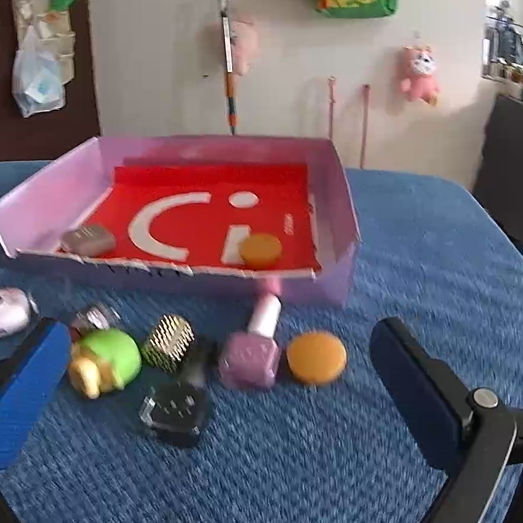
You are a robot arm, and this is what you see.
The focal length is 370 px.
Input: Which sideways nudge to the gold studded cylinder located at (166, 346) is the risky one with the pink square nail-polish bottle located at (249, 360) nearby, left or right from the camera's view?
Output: Right
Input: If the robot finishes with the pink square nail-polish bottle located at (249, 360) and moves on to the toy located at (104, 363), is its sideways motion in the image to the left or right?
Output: Left
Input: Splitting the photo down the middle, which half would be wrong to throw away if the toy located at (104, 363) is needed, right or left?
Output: Left
